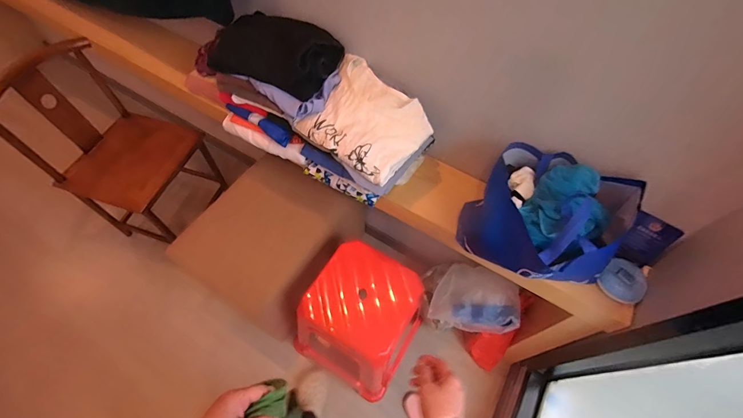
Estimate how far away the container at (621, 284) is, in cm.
74.1
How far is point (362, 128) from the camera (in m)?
0.748
